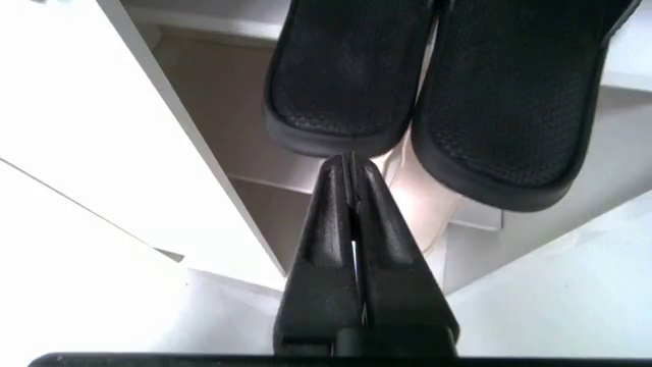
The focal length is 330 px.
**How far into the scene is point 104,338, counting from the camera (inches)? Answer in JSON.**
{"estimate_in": 27.0}

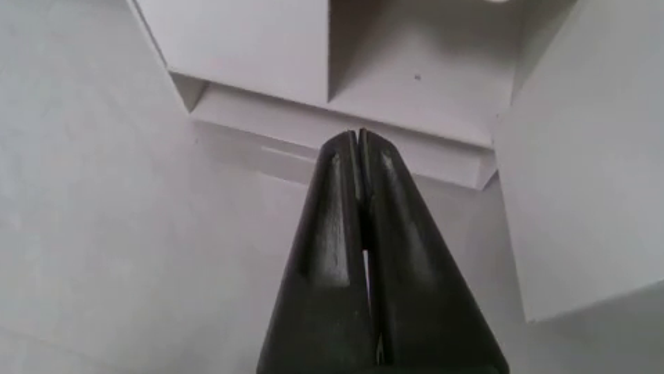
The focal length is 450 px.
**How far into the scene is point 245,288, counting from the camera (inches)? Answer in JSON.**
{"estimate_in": 28.1}

